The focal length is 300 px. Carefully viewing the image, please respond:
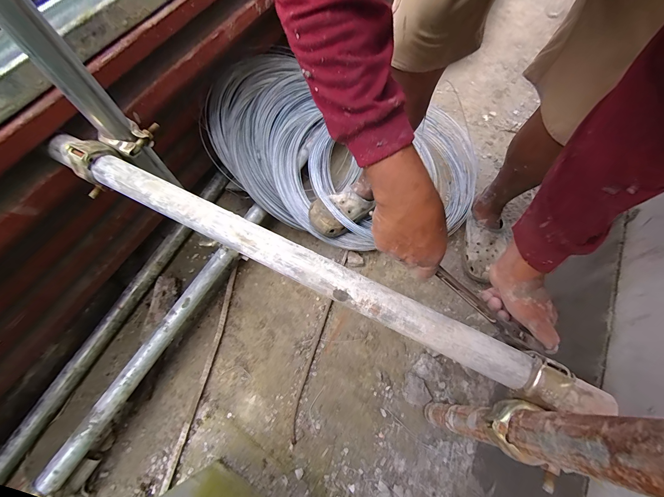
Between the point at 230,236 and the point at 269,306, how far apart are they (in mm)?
459

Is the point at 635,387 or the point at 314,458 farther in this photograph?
the point at 314,458

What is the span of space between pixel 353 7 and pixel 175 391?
86.2 centimetres

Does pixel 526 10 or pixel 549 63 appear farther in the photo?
pixel 526 10

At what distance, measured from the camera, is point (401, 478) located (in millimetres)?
657

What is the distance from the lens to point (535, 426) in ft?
0.945

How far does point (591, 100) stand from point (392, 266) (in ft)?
1.828

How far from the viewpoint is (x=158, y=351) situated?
69.1 cm

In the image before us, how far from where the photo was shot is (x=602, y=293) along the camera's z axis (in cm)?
54.5

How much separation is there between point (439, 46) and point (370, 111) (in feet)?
0.991

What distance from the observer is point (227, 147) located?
2.654ft

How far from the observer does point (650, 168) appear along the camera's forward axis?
0.275 meters

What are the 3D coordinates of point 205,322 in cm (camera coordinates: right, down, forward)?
(-35.1, 20.4, 81.8)

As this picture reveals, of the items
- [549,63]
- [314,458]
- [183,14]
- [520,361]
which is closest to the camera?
[520,361]

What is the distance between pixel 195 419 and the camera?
716mm

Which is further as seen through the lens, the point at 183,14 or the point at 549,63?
the point at 183,14

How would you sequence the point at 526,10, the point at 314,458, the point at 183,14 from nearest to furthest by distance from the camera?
the point at 183,14 → the point at 314,458 → the point at 526,10

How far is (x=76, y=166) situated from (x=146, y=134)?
0.368ft

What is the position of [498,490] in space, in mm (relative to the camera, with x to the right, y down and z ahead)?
(303, 443, 540)

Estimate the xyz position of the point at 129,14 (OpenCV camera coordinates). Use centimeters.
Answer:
(-33.8, -39.1, 49.4)

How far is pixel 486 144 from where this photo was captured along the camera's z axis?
1.095 metres

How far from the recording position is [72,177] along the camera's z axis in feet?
1.714

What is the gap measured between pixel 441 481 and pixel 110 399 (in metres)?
0.743
